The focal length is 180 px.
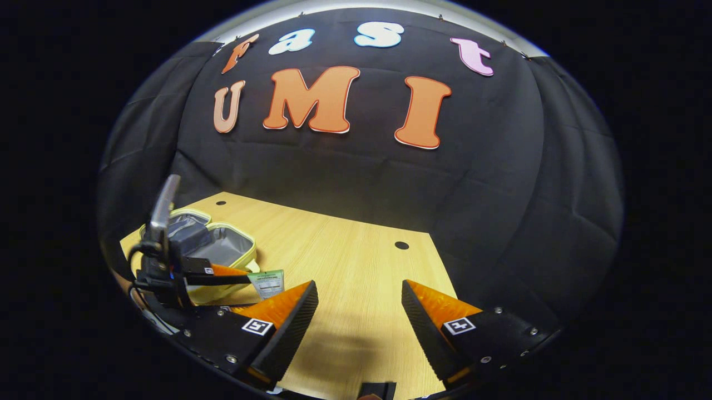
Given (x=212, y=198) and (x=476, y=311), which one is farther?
(x=212, y=198)

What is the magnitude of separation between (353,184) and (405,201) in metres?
0.206

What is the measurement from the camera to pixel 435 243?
703 mm

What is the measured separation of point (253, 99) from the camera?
53.3cm

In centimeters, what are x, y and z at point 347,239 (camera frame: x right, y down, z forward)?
(-3.4, 12.8, 58.5)

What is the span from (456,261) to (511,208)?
383 mm

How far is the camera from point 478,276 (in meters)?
0.700

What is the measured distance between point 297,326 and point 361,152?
23.12 inches

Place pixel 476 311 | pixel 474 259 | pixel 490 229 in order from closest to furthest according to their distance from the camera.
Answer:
pixel 476 311 → pixel 490 229 → pixel 474 259

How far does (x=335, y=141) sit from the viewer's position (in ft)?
1.915

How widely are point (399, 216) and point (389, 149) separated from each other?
29.2cm

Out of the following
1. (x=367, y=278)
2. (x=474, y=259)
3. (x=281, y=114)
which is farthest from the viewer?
(x=474, y=259)

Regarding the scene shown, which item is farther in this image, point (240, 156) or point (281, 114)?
point (240, 156)

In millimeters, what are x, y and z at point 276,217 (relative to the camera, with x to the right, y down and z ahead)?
(-317, 54, 646)

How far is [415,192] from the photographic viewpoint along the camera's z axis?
2.052ft

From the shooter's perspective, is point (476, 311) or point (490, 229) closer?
point (476, 311)

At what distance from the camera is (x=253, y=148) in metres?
0.636

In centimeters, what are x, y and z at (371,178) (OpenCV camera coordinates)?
(5.0, -11.0, 62.6)

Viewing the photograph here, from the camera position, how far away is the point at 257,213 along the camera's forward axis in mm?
653

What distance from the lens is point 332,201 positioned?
0.695 meters

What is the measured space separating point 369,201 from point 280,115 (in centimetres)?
51.9

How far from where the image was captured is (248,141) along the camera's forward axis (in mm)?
625

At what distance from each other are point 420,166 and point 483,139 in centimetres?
28.3
